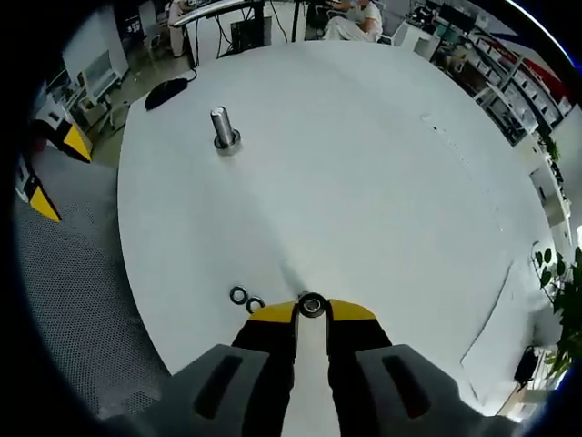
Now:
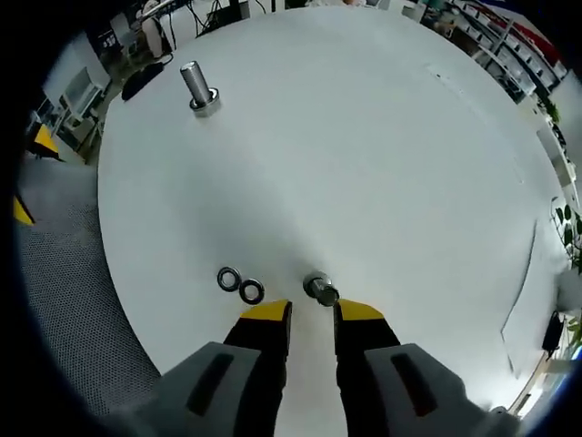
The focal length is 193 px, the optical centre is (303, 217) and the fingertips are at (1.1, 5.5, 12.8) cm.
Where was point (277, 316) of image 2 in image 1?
[285, 318]
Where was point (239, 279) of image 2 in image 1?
[246, 296]
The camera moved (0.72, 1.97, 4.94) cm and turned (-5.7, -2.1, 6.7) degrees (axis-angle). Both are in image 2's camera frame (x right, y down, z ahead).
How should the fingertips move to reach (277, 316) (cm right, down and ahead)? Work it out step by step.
In image 1: (285, 318)
Lens distortion: too large to triangulate
Estimated depth: about 8.4 cm
Right of the camera: about -1.3 cm
Down from the camera: about 4.8 cm
From the fingertips = (right, down, depth) - fingertips = (-1.3, 4.8, 8.4) - (1.1, 5.5, 12.8) = (-2.4, -0.7, -4.4) cm
Would closing now pinch that exact spot? maybe
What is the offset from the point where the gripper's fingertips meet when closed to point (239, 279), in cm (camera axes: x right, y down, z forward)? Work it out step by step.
In image 1: (246, 296)
Lens distortion: small
Corrected for the turn = (246, 296) rotated by (5.7, 2.1, -6.7) degrees = (264, 279)
Shift in x = 264 - 239 = 25 px
Pixels from centre = 264 - 303 = -39 px
Depth = (focal length * move right - pixels from centre * move ahead) / shift = (193 * 0.72 - (-39) * 4.94) / 25 = (138.96 - (-192.66)) / 25 = 331.62 / 25 = 13.3 cm
Right of the camera: about -4.8 cm
Down from the camera: about 4.7 cm
From the fingertips = (right, down, depth) - fingertips = (-4.8, 4.7, 13.3) - (1.1, 5.5, 12.8) = (-5.9, -0.8, 0.5) cm
Would closing now pinch that exact spot? no
